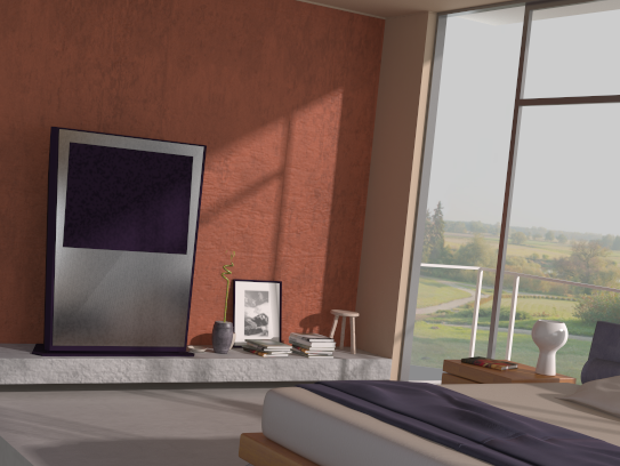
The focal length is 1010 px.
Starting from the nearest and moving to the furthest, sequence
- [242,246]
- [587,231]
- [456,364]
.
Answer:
[456,364], [242,246], [587,231]

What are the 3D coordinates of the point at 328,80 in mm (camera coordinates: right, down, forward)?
(151, -1287, 8583)

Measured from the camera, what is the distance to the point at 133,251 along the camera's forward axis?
725 cm

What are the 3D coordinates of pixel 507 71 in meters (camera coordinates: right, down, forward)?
(4.79, -3.93, 24.95)

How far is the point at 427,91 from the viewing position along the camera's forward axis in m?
8.44

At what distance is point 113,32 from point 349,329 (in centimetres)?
329

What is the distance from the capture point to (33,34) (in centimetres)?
717

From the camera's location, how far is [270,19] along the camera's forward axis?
8228 mm

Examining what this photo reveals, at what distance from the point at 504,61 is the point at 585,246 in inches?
193

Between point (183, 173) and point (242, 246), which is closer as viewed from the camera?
point (183, 173)

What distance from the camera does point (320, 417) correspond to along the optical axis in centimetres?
466

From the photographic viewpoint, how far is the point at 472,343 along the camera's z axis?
8.95 m

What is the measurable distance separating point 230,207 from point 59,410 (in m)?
2.36

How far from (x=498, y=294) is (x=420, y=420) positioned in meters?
3.24

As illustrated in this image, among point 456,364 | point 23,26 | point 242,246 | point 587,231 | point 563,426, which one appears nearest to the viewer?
point 563,426

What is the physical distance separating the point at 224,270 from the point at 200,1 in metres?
2.13

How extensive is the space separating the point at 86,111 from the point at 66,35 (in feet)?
1.84

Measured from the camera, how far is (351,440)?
4.43 meters

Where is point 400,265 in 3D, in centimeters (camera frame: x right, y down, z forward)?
(75, 27, 846)

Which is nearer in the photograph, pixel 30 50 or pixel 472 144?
pixel 30 50

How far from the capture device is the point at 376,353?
8648 mm

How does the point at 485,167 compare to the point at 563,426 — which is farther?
the point at 485,167

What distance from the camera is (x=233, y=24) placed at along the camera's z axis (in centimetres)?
804
